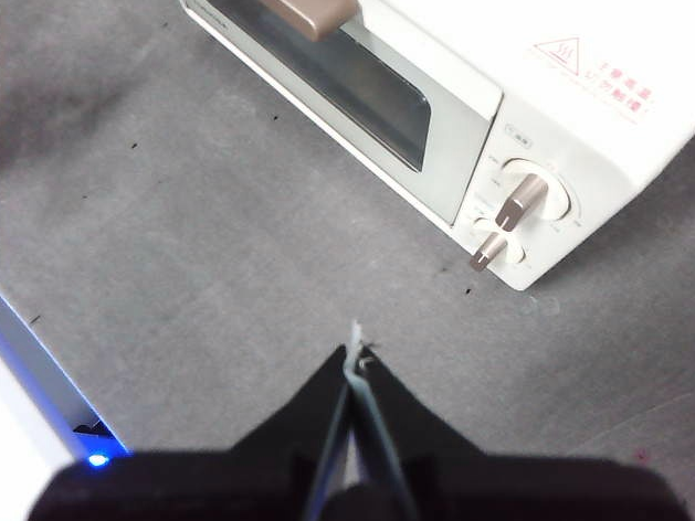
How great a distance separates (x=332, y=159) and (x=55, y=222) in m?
0.23

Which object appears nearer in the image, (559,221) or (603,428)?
(559,221)

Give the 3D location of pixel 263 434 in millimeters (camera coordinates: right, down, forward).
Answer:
(-14, 29, 85)

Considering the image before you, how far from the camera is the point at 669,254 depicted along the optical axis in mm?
370

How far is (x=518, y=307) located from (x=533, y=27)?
22.1 cm

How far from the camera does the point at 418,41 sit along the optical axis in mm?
212

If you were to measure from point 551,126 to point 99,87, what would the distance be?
1.294 feet

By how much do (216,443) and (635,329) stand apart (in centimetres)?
30.9

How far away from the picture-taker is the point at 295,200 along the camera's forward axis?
1.308ft

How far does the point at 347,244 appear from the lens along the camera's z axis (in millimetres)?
386

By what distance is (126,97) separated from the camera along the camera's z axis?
1.419ft

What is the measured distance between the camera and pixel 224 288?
0.38m

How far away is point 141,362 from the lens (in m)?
0.37

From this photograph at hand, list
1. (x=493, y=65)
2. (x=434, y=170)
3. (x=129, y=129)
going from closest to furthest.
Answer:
1. (x=493, y=65)
2. (x=434, y=170)
3. (x=129, y=129)

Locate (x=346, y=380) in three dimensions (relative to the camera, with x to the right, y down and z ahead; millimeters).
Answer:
(0, 26, 109)

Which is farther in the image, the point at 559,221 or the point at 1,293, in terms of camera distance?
the point at 1,293

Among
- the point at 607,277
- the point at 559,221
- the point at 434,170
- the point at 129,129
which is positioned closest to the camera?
the point at 559,221

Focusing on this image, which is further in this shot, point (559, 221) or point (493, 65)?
point (559, 221)

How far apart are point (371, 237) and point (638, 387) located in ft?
0.71

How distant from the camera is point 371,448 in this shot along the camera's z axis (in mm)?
99

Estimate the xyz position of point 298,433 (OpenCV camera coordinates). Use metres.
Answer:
(-0.008, 0.029, 0.085)

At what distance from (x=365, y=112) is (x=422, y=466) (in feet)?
0.89

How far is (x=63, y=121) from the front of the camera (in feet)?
1.41
